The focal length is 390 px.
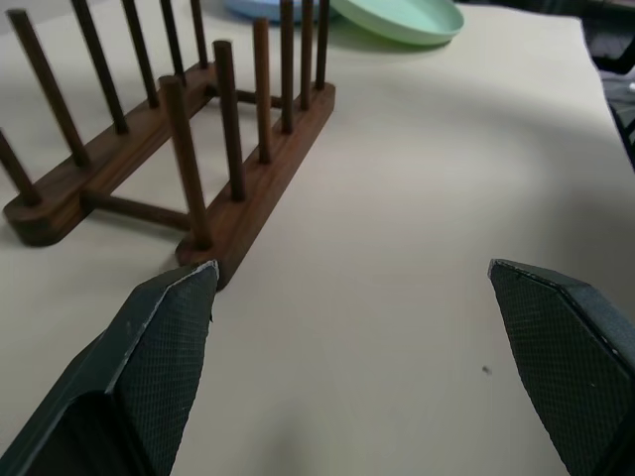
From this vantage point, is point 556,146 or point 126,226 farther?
point 556,146

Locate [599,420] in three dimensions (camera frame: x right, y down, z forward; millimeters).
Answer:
(46, 30, 63)

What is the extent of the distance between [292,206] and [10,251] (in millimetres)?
155

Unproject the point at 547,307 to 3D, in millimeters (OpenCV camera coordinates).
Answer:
(47, 14, 78)

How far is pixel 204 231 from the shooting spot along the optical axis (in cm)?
17.9

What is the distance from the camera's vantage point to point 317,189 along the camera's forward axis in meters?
0.252

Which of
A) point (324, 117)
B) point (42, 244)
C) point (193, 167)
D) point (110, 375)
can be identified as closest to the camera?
point (110, 375)

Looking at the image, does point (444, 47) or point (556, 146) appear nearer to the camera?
point (556, 146)

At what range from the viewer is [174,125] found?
0.143m

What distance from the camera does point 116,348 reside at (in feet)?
0.202

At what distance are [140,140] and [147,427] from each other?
23.4cm

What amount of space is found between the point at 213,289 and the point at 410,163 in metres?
0.209

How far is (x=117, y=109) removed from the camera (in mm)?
249

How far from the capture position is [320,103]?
294 mm

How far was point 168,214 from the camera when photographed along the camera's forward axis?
211 mm

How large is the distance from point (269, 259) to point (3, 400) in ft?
0.412

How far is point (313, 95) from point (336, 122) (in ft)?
0.093

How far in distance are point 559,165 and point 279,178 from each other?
0.209 metres

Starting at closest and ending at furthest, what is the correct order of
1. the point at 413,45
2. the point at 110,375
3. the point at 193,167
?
the point at 110,375, the point at 193,167, the point at 413,45

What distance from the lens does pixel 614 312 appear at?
69 millimetres

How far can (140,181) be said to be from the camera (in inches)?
9.75

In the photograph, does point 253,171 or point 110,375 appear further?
point 253,171

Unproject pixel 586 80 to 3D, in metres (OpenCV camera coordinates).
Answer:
(0.281, -0.166, 0.399)
